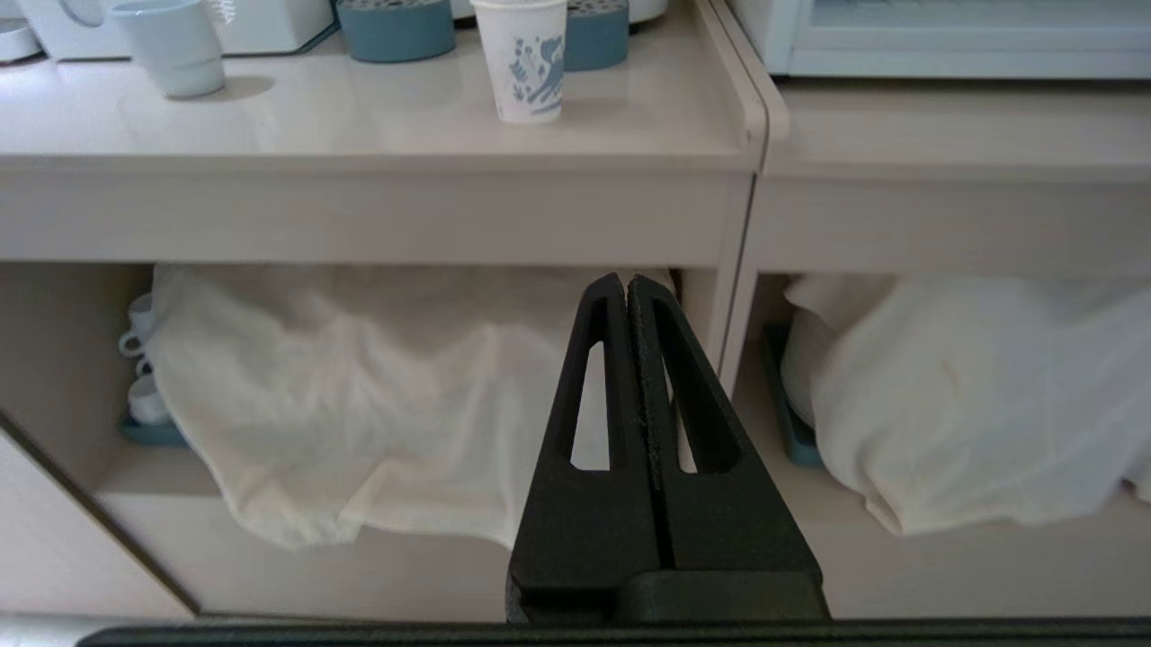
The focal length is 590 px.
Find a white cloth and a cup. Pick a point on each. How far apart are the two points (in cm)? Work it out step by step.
White cloth: at (357, 378), depth ≈ 74.1 cm
Cup: at (533, 84), depth ≈ 44.7 cm
Gap in the image plane ≈ 35.1 cm
Depth gap = 74.1 − 44.7 = 29.4 cm
Distance = √(gap in the image plane² + depth gap²) = √(35.1² + 29.4²) = 45.8 cm
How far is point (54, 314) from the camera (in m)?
0.74
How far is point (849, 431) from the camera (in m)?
0.72
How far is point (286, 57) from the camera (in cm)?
63.6
